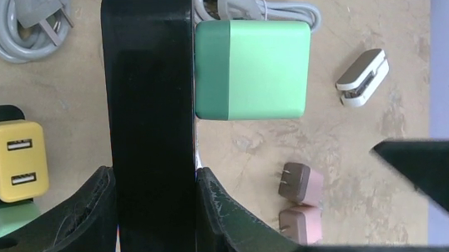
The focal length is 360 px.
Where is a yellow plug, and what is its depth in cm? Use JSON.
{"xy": [14, 138], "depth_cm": 18.4}
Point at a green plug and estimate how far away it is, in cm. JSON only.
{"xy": [252, 52], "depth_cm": 14.3}
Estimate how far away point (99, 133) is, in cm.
29.0
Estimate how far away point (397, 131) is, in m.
0.588
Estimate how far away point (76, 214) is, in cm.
9.2
